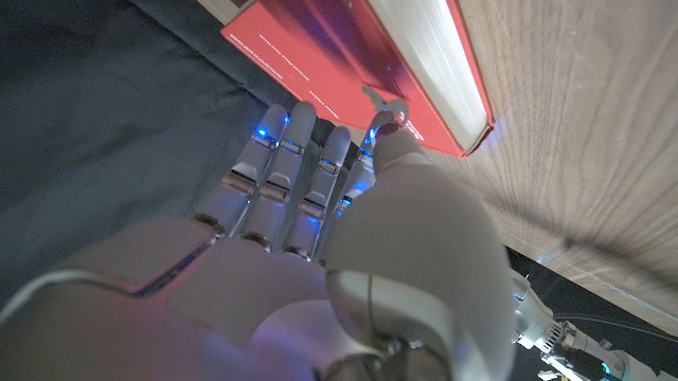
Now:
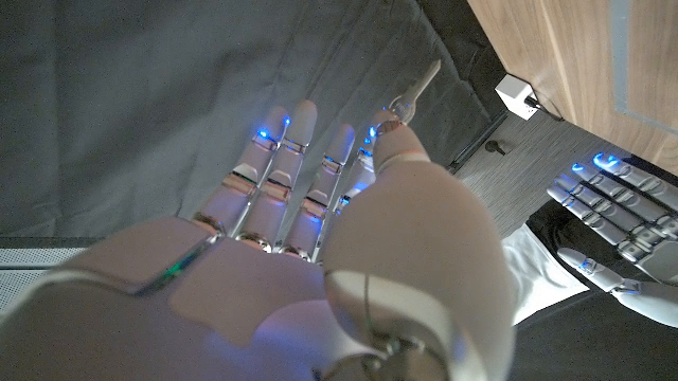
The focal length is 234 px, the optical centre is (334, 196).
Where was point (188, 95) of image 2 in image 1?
[76, 249]
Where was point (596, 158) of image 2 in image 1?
hidden
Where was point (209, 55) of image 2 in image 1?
[108, 208]
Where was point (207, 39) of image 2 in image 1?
[106, 195]
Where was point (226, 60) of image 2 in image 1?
[129, 209]
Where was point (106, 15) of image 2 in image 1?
out of view
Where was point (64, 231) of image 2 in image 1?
out of view
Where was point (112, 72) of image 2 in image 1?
out of view
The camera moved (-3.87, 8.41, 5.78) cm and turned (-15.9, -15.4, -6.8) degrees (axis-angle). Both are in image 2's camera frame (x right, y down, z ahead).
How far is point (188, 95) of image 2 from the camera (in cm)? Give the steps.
Same point in image 1: (76, 249)
Lens distortion: small, but non-square pixels can throw off triangulation
Estimated depth: about 42.8 cm
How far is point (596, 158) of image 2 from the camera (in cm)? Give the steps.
Same point in image 1: hidden, so can't triangulate
Estimated depth: about 30.0 cm
